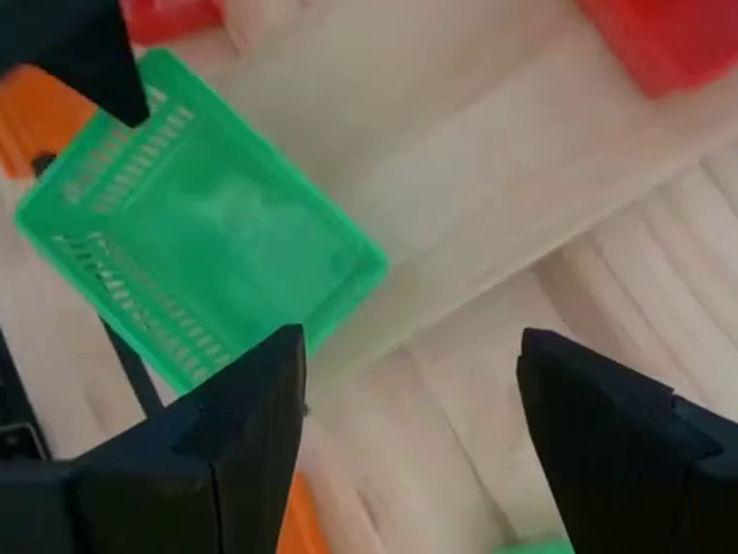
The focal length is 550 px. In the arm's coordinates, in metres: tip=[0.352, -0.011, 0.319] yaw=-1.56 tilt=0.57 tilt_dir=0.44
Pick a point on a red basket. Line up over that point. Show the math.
Red basket: at (691, 0)
Where the gripper would land: (489, 336)
Offset right in the image ~ 0.113 m
Offset up in the image ~ 0.169 m
Image right, in the arm's axes = (cos(yaw), sin(yaw)) = (cos(-1.56), sin(-1.56)) = (0.011, -1.000)
Image up, in the arm's axes = (-sin(yaw), cos(yaw)) = (1.000, 0.011)
Move = offset right * image right + offset up * image up = 0.113 * (0.011, -1.000) + 0.169 * (1.000, 0.011) = (0.170, -0.111) m
Goal = tip + move = (0.352, -0.011) + (0.170, -0.111) = (0.522, -0.122) m
Length of the move = sqrt(0.170**2 + (-0.111)**2) = 0.203 m
Lined up already (within 0.02 m)? 0.203 >= 0.02, so no
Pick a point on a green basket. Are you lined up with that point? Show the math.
Green basket: at (205, 247)
Where the gripper would land: (489, 336)
Offset right in the image ~ -0.154 m
Offset up in the image ~ 0.052 m
Image right, in the arm's axes = (cos(yaw), sin(yaw)) = (cos(-1.56), sin(-1.56)) = (0.011, -1.000)
Image up, in the arm's axes = (-sin(yaw), cos(yaw)) = (1.000, 0.011)
Move = offset right * image right + offset up * image up = -0.154 * (0.011, -1.000) + 0.052 * (1.000, 0.011) = (0.050, 0.155) m
Goal = tip + move = (0.352, -0.011) + (0.050, 0.155) = (0.402, 0.144) m
Length of the move = sqrt(0.050**2 + 0.155**2) = 0.163 m
Lined up (within 0.02 m)? 0.163 >= 0.02, so no
